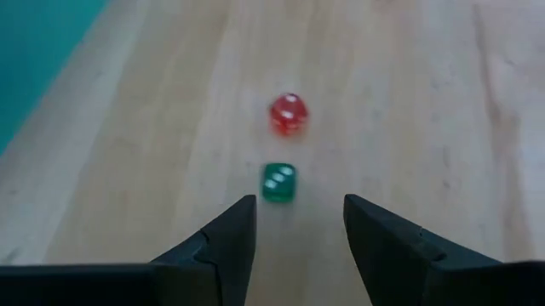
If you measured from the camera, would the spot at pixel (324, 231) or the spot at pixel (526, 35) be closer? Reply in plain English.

Of the spot at pixel (324, 231) and the spot at pixel (526, 35), the camera is closer to the spot at pixel (324, 231).

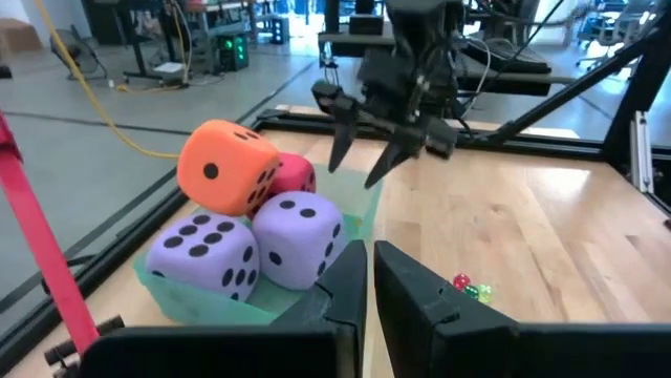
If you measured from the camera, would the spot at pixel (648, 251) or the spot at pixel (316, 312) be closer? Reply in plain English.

Of the spot at pixel (648, 251) and the spot at pixel (316, 312), the camera is closer to the spot at pixel (316, 312).

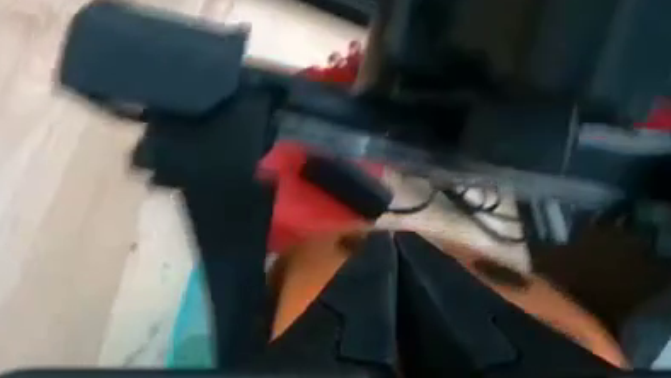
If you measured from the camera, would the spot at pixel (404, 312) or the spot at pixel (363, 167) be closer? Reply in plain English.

Of the spot at pixel (404, 312) and the spot at pixel (363, 167), the camera is closer to the spot at pixel (404, 312).

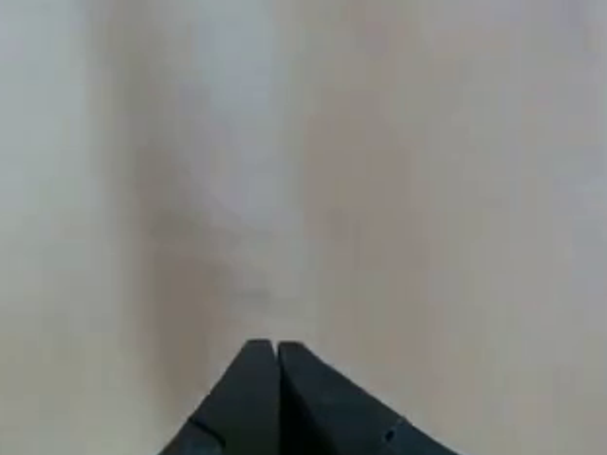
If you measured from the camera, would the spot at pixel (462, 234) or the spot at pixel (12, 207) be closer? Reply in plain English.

Of the spot at pixel (462, 234) and the spot at pixel (12, 207), the camera is closer to the spot at pixel (12, 207).

